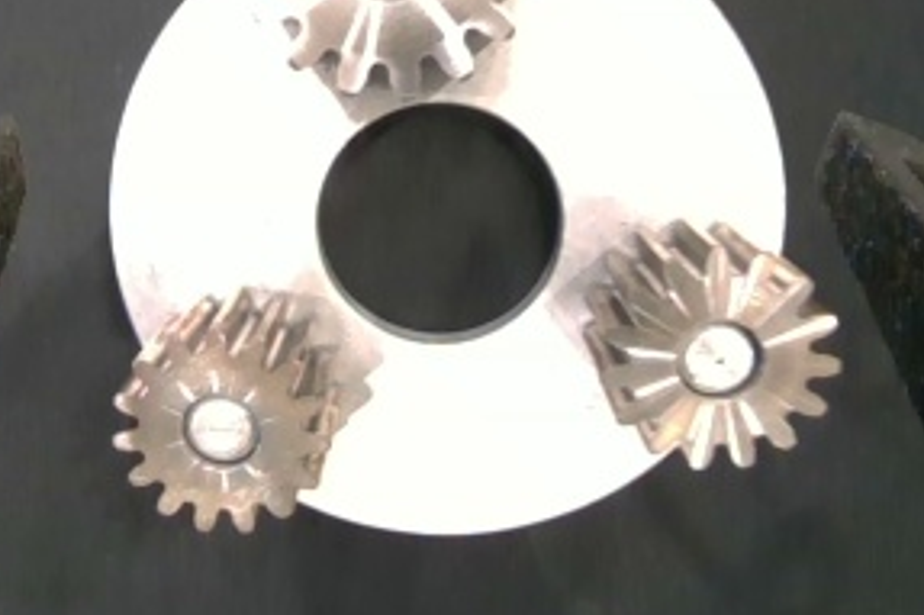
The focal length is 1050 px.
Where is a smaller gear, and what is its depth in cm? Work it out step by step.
Pixel: (230, 400)
Opposite edges: (158, 337), (308, 487)
Size in the image = √((308 − 158)² + (487 − 337)²) = 212 px
True size ≈ 4.0 cm
Distance from the camera = focal length × true size / size in the image = 1050 × 4.0 / 212 = 19.8 cm
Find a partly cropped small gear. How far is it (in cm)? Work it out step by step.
Pixel: (709, 320)
Opposite edges: (614, 251), (790, 426)
Size in the image = √((790 − 614)² + (426 − 251)²) = 248 px
True size ≈ 4.3 cm
Distance from the camera = focal length × true size / size in the image = 1050 × 4.3 / 248 = 18.2 cm
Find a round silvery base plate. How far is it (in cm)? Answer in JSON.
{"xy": [481, 449], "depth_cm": 21.9}
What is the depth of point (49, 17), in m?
0.220
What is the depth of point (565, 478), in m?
0.218
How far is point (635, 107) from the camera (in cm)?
20.3
